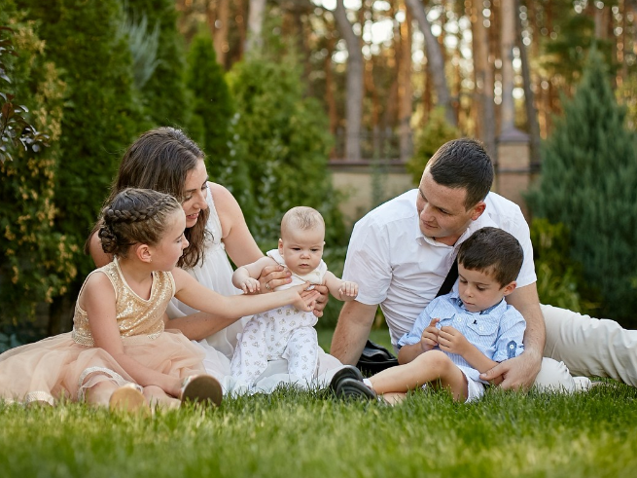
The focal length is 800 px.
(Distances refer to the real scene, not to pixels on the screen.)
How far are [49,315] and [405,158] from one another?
10.6 m

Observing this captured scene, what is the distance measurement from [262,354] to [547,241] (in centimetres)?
770

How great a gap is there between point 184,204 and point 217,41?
19156 millimetres

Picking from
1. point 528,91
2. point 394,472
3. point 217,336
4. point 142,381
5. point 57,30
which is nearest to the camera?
point 394,472

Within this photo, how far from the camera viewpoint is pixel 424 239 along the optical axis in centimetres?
426

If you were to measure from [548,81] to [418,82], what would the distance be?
646cm

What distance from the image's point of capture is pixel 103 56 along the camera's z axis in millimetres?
6916

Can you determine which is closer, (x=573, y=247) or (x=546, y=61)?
(x=573, y=247)

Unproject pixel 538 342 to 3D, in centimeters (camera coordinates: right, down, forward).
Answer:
(114, 53, 415)

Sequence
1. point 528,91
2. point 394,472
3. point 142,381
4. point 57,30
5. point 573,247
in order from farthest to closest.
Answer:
point 528,91 > point 573,247 > point 57,30 > point 142,381 > point 394,472

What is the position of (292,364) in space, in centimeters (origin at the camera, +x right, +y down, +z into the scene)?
(-13, 63, 400)

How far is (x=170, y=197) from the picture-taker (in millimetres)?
3815

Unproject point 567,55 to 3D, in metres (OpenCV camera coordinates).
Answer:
(7.54, -5.57, 24.24)

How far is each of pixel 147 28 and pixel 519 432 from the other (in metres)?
6.76

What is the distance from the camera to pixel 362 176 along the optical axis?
46.0ft

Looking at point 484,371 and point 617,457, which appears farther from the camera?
point 484,371

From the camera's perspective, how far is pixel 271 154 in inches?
455

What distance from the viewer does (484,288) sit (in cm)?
407

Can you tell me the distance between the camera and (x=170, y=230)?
12.2ft

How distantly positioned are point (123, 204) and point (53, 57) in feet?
11.7

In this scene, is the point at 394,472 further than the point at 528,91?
No

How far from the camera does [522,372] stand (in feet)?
13.1

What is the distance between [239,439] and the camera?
2.70m
